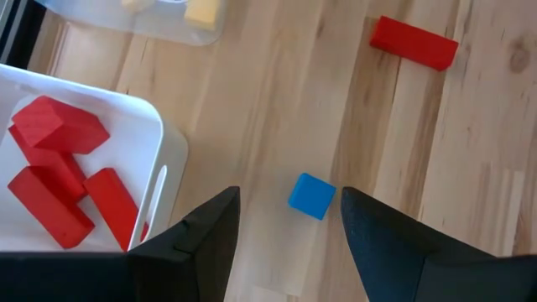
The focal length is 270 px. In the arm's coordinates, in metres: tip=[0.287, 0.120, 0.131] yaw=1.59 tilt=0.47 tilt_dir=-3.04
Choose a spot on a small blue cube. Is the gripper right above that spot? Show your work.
Small blue cube: pixel (312, 195)
Where the gripper would land: (289, 193)
Error right in the picture ≈ 0.020 m
Error up in the picture ≈ -0.001 m
Picture right, in the arm's axes = (cos(yaw), sin(yaw)) = (cos(1.59), sin(1.59)) = (-0.019, 1.000)
Picture up, in the arm's axes = (-sin(yaw), cos(yaw)) = (-1.000, -0.019)
Move = error right × picture right + error up × picture up = 0.020 × (-0.019, 1.000) + (-0.001) × (-1.000, -0.019) = (0.001, 0.020) m
Goal = tip + move = (0.287, 0.120) + (0.001, 0.020) = (0.288, 0.140) m
Distance to move = √(0.001² + 0.020²) = 0.02002 m
Lined up (within 0.02 m)? 0.02002 ≥ 0.02, so no
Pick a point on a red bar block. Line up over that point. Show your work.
Red bar block: pixel (60, 128)
Where the gripper would land: (289, 193)
Error right in the picture ≈ -0.174 m
Error up in the picture ≈ 0.050 m
Picture right, in the arm's axes = (cos(yaw), sin(yaw)) = (cos(1.59), sin(1.59)) = (-0.019, 1.000)
Picture up, in the arm's axes = (-sin(yaw), cos(yaw)) = (-1.000, -0.019)
Move = error right × picture right + error up × picture up = -0.174 × (-0.019, 1.000) + 0.050 × (-1.000, -0.019) = (-0.047, -0.175) m
Goal = tip + move = (0.287, 0.120) + (-0.047, -0.175) = (0.240, -0.055) m
Distance to move = √((-0.047)² + (-0.175)²) = 0.181 m
Already lined up (within 0.02 m)? 0.181 ≥ 0.02, so no
